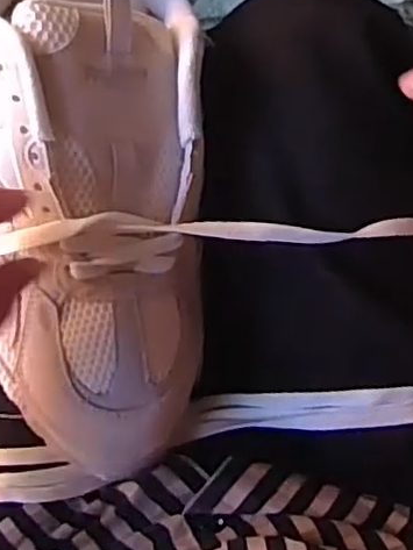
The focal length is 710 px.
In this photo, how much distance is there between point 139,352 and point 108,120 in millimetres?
105

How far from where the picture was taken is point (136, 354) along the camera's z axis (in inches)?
12.90

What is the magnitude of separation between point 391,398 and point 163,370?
117 millimetres

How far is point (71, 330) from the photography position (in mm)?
329

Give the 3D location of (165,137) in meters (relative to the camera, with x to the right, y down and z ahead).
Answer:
(-0.018, -0.062, 0.321)

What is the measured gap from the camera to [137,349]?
1.076ft

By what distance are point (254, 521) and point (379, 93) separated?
21.1 centimetres

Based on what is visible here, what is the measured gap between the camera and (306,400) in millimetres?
379

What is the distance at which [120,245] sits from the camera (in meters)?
0.322

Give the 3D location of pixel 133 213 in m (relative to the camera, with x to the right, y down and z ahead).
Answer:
(-0.033, -0.028, 0.318)

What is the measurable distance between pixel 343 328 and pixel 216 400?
8.6cm

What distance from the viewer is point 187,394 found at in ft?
1.229

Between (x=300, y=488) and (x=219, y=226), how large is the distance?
5.27 inches

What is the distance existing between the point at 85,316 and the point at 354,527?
161 millimetres

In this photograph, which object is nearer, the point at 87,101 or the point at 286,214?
the point at 87,101

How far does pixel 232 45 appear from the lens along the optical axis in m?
0.334

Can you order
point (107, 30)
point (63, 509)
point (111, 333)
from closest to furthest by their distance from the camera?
point (107, 30) < point (111, 333) < point (63, 509)

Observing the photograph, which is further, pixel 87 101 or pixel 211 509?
pixel 211 509

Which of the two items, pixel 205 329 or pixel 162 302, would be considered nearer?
pixel 162 302

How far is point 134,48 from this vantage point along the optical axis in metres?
0.303

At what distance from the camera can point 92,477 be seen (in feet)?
1.191

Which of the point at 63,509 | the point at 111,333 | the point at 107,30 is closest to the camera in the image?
the point at 107,30

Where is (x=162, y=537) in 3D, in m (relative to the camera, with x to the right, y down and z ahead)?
(-0.021, 0.125, 0.341)
